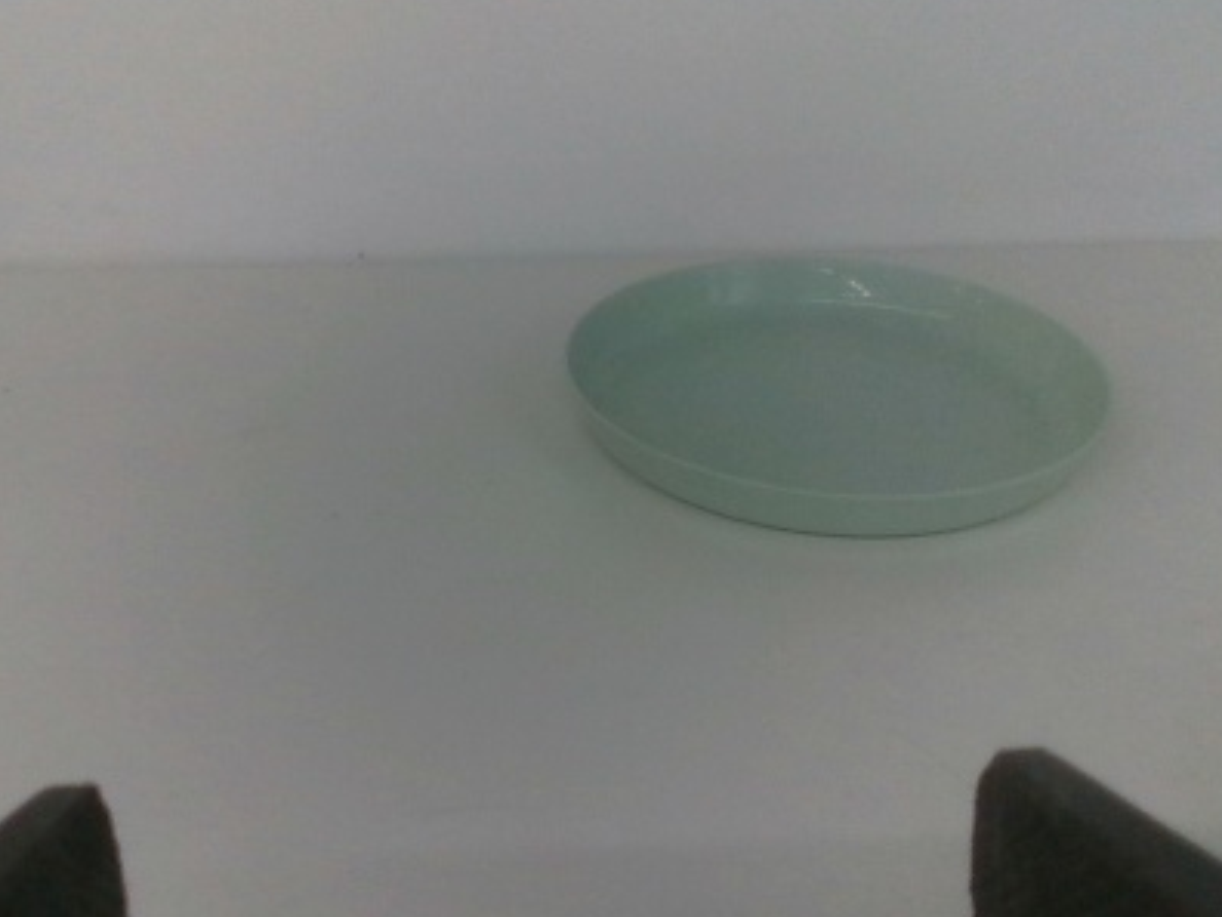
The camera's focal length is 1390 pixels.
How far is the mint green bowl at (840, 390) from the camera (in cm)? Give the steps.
True span ≈ 18.0 cm
Edges: (581, 396), (1109, 396)
Span in pixels = 1109 - 581 = 528 px
Distance from the camera = focal length * true span / span in pixels = 1390 * 18.0 / 528 = 47.4 cm
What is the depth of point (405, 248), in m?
0.627
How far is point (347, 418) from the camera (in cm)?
50.5
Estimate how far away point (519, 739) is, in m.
0.357
